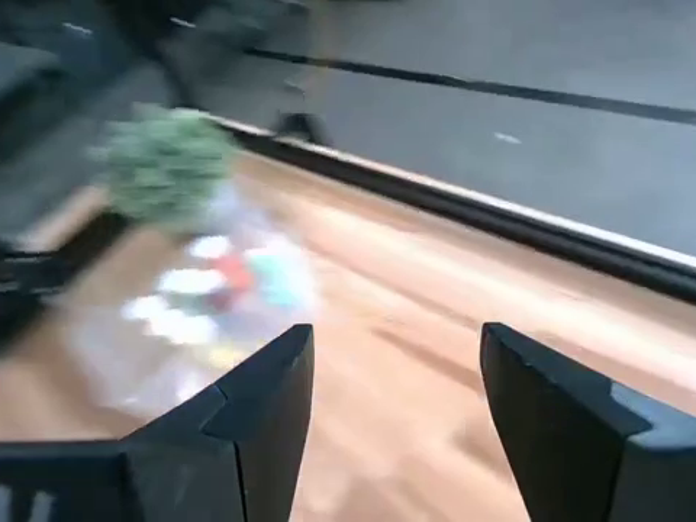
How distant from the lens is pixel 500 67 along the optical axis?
6.799ft

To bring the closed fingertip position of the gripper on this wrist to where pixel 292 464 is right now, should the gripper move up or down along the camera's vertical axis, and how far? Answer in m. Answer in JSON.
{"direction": "down", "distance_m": 0.019}

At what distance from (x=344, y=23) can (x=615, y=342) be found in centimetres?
297.5

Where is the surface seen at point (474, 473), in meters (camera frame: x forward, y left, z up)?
(0.316, -0.086, -0.144)

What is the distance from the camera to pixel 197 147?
1.649 ft

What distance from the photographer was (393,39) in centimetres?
255.4

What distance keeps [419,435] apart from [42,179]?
3.02 m

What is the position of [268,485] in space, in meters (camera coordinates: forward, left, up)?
(0.072, 0.012, -0.034)

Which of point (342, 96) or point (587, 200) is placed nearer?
point (587, 200)

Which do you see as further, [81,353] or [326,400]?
[81,353]

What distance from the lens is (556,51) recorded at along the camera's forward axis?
2.02m

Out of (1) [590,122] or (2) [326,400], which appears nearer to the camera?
(2) [326,400]

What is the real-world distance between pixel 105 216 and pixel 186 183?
231 millimetres

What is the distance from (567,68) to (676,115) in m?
0.50

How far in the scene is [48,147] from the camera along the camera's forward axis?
2962mm

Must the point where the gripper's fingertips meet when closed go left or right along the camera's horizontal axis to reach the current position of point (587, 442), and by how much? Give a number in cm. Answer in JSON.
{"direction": "right", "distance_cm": 2.0}

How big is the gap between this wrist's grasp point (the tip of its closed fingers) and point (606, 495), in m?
0.06

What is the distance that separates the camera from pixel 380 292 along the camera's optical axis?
438 millimetres

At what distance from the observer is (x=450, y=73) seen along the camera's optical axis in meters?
2.17

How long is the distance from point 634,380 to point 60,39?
351.5 cm

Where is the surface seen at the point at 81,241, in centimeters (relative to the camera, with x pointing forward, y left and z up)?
(63.7, 35.8, 2.6)

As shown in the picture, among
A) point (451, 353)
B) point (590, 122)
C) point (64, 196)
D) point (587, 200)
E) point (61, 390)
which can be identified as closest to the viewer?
point (451, 353)

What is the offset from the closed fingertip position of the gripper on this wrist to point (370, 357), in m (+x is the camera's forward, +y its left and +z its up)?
(0.290, -0.006, -0.063)

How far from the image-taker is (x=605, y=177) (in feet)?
4.95

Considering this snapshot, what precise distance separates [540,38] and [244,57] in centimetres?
183.9

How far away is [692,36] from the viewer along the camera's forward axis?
179.1cm

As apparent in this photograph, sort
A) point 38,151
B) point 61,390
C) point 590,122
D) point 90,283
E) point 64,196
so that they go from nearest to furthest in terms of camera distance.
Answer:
point 61,390 < point 90,283 < point 590,122 < point 64,196 < point 38,151
